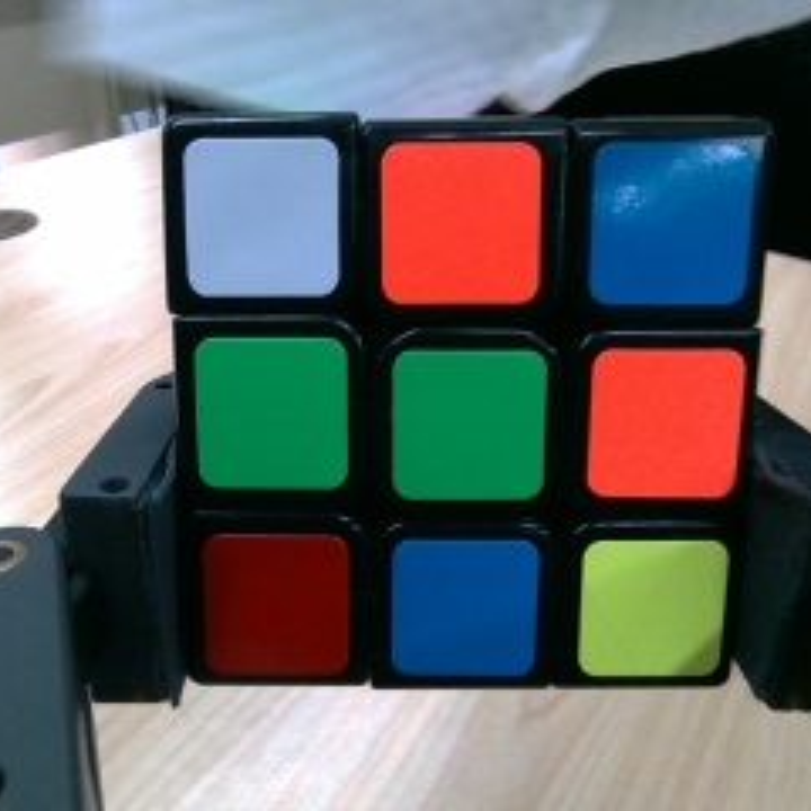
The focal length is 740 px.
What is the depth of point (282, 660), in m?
0.082
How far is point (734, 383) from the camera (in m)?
0.074
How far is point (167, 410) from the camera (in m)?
0.091
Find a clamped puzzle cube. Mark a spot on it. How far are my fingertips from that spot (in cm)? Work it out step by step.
Where the fingertips would meet: at (426, 418), depth ≈ 11.2 cm
Clamped puzzle cube: at (464, 288), depth ≈ 7.4 cm
Forward = object depth − fingertip depth = 7.4 − 11.2 = -3.8 cm
Right of the fingertips ≈ 0.1 cm
Down from the fingertips ≈ -1.4 cm
Total distance = √(forward² + right² + down²) = √((-3.8)² + 0.1² + (-1.4)²) = 4.1 cm
